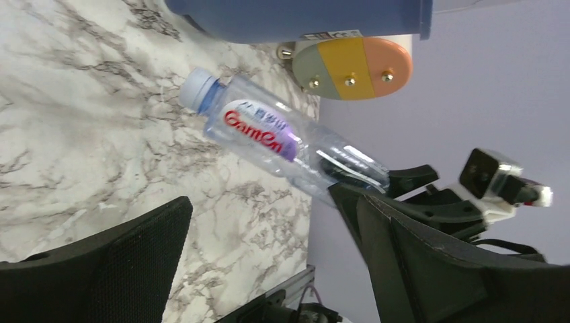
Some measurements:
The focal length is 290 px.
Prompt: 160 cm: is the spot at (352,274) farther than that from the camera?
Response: no

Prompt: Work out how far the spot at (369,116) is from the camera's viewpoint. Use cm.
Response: Looks like 84.5 cm.

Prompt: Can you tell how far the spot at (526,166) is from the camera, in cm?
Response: Somewhere near 67.9 cm.

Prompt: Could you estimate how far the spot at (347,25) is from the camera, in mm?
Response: Its depth is about 294 mm.

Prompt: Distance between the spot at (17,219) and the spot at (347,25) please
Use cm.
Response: My estimate is 32.8 cm.

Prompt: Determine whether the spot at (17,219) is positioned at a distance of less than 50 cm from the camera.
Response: yes

